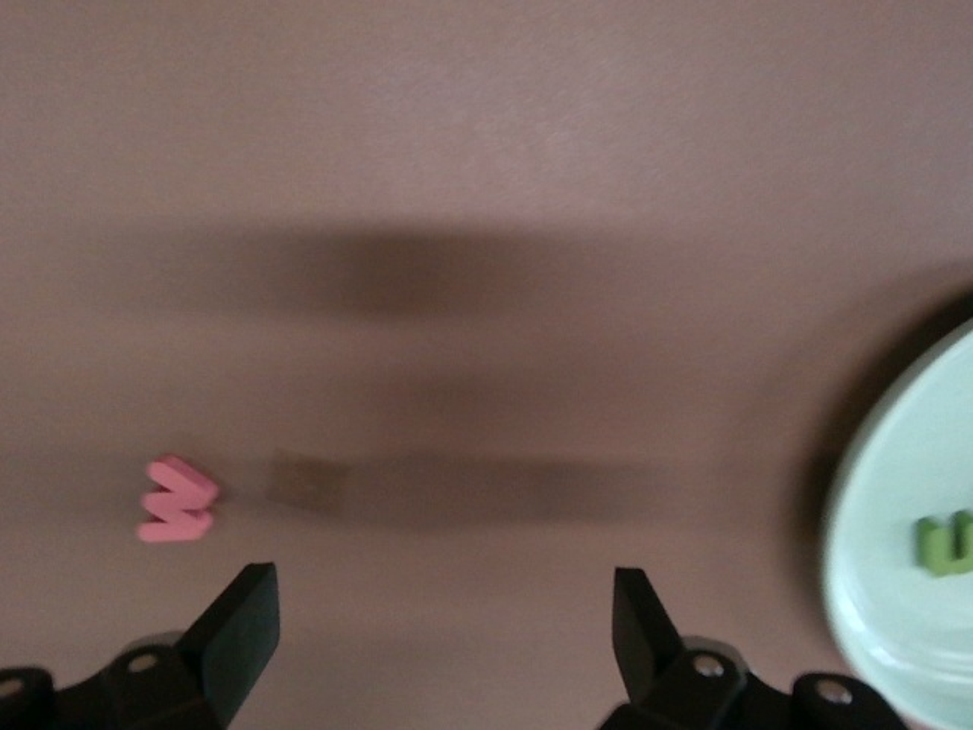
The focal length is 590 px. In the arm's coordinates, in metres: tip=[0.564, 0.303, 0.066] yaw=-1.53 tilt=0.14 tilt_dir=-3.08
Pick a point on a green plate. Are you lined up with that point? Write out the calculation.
Green plate: pixel (900, 616)
Spot straight below the gripper: (460, 473)
Gap right in the picture ≈ 0.182 m
Gap up in the picture ≈ -0.064 m
Picture right, in the arm's axes = (cos(yaw), sin(yaw)) = (cos(-1.53), sin(-1.53)) = (0.041, -0.999)
Picture up, in the arm's axes = (-sin(yaw), cos(yaw)) = (0.999, 0.041)
Move = gap right × picture right + gap up × picture up = 0.182 × (0.041, -0.999) + (-0.064) × (0.999, 0.041) = (-0.056, -0.184) m
New position = tip + move = (0.564, 0.303) + (-0.056, -0.184) = (0.508, 0.119) m
Distance to move = √((-0.056)² + (-0.184)²) = 0.192 m
Lined up (within 0.02 m)? 0.192 ≥ 0.02, so no
